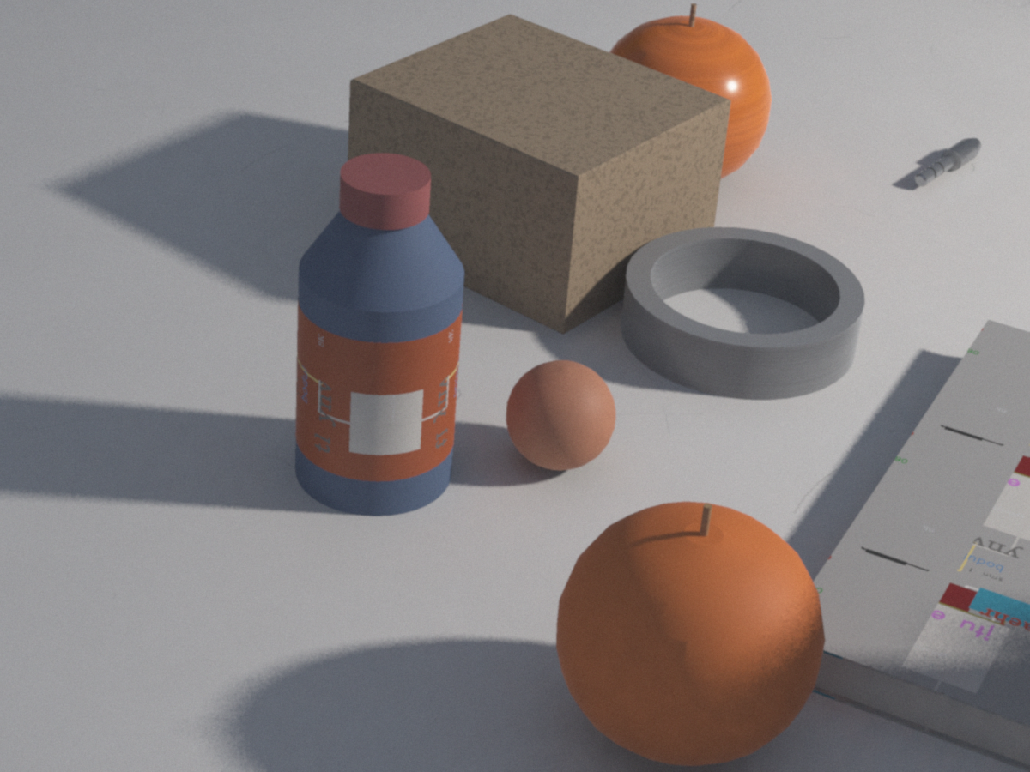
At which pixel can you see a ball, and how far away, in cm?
(560, 415), 75.9 cm

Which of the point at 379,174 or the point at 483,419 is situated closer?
the point at 379,174

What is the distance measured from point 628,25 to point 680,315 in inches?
13.36

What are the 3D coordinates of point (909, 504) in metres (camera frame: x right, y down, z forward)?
(0.137, 0.041, 0.750)

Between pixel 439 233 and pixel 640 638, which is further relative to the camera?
pixel 439 233

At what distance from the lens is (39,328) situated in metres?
0.841

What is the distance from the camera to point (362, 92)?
885 mm

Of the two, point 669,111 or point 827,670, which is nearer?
point 827,670

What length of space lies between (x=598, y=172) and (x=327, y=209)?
0.155 m

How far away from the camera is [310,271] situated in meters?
0.720

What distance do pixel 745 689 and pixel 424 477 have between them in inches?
6.96

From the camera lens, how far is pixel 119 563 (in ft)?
2.364

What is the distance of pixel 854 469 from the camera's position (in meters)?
0.798

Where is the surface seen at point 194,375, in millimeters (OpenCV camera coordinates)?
(-122, -4, 821)

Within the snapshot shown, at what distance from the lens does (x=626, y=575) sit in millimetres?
624

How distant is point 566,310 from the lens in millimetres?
858

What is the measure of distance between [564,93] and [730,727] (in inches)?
13.72

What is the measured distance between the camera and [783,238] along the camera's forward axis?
2.939 ft
